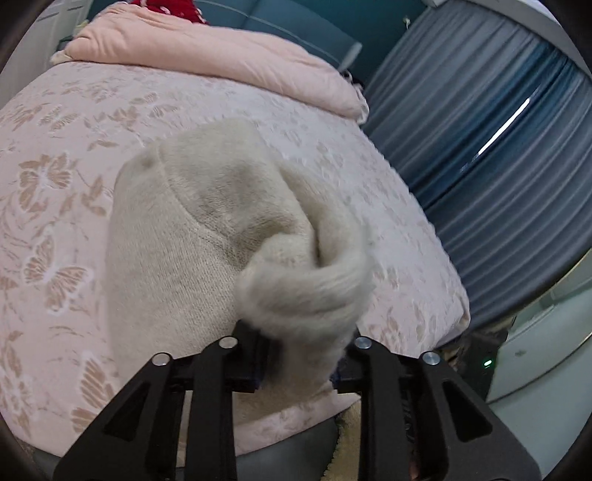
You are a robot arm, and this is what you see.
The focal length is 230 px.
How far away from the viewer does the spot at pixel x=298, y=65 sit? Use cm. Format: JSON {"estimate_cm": 102.1}
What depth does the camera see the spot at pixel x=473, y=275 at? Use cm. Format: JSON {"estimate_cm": 111.6}
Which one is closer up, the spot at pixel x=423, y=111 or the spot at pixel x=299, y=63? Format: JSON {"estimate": "spot at pixel x=299, y=63"}
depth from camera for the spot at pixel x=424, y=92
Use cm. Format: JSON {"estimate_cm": 135.5}
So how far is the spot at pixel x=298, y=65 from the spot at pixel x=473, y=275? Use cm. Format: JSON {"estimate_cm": 165.7}
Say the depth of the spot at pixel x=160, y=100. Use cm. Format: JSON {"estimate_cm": 44.2}
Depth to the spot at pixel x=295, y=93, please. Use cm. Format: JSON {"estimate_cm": 100.3}
